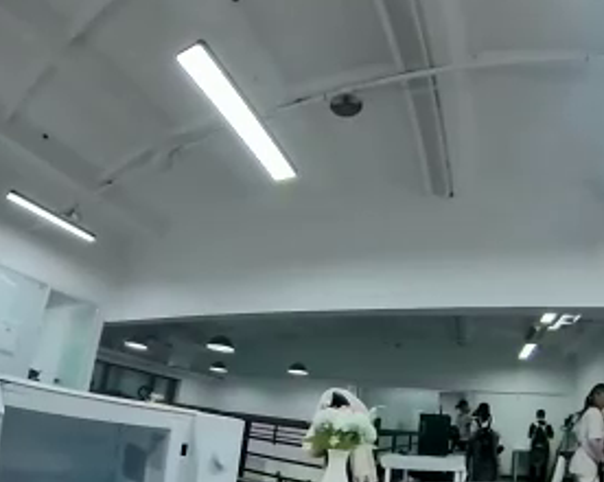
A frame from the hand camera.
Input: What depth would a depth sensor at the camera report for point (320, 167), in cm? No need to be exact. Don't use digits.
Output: Three hundred eighty-eight centimetres.
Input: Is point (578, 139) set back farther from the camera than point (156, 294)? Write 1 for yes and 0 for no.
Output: 0
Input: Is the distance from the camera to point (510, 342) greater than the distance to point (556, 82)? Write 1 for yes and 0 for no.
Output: 1
